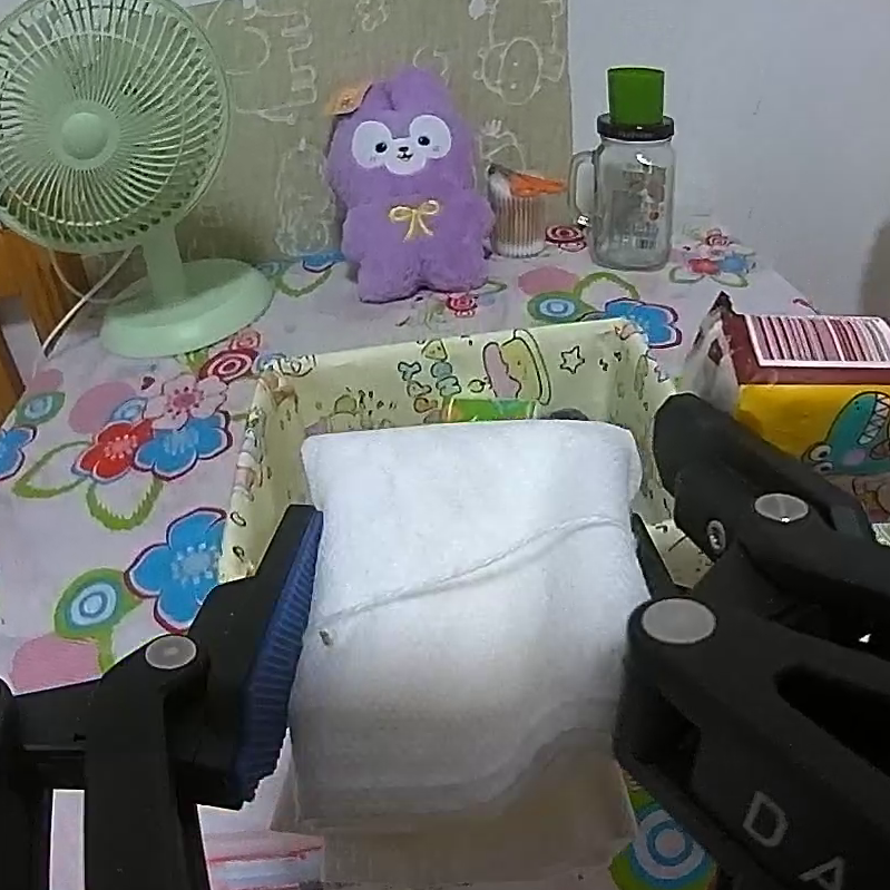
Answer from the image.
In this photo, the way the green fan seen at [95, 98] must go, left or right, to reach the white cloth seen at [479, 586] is right.
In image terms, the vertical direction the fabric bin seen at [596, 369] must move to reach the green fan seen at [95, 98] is up.
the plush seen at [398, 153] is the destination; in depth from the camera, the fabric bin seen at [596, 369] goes farther
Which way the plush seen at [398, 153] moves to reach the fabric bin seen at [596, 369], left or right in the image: right.
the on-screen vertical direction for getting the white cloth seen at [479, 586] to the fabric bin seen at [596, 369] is up
